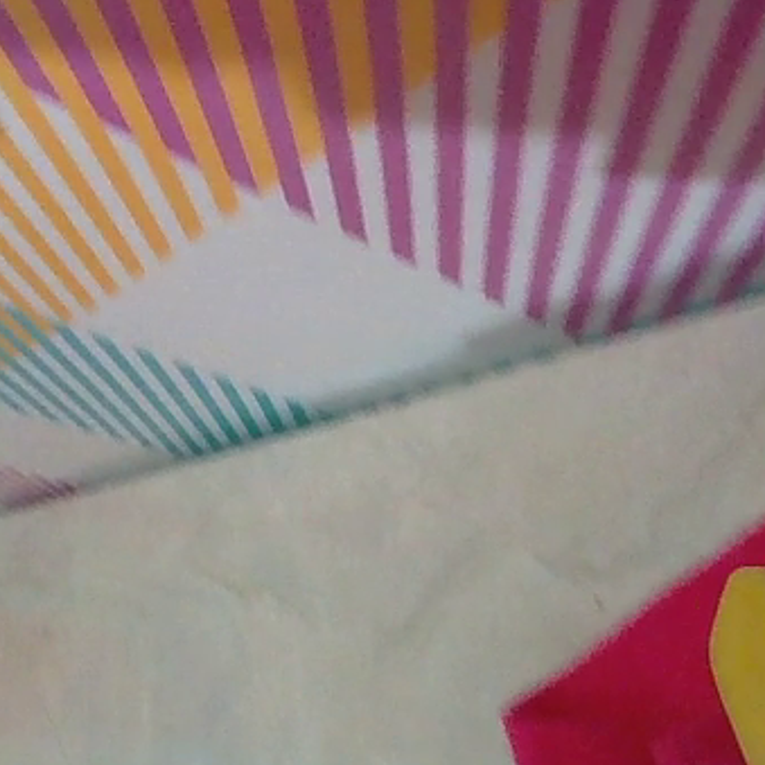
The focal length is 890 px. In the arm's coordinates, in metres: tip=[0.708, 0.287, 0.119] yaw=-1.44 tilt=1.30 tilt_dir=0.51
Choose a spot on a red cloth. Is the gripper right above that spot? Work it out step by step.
Red cloth: at (623, 741)
Where the gripper would land: (745, 723)
Error right in the image ≈ -0.018 m
Error up in the image ≈ -0.001 m
Image right, in the arm's axes = (cos(yaw), sin(yaw)) = (cos(-1.44), sin(-1.44)) = (0.130, -0.991)
Image up, in the arm's axes = (-sin(yaw), cos(yaw)) = (0.991, 0.130)
Move = error right · image right + error up · image up = -0.018 · (0.130, -0.991) + (-0.001) · (0.991, 0.130) = (-0.003, 0.018) m
Goal = tip + move = (0.708, 0.287) + (-0.003, 0.018) = (0.705, 0.305) m
Distance to move = √((-0.003)² + 0.018²) = 0.018 m
Lined up (within 0.02 m)? 0.018 < 0.02, so yes
